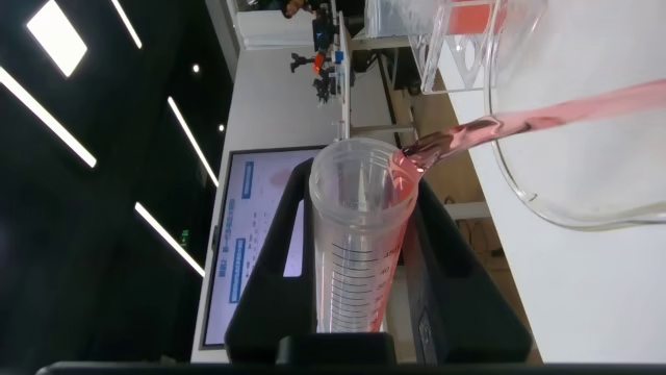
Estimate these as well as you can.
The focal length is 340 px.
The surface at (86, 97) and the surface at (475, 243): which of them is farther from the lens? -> the surface at (86, 97)
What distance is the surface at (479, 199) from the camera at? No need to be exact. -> around 2.0 meters
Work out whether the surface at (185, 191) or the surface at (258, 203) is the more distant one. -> the surface at (185, 191)
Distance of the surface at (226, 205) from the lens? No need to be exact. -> around 3.2 meters
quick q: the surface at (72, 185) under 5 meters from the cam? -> yes
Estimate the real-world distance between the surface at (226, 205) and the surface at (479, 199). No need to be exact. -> around 2.2 meters
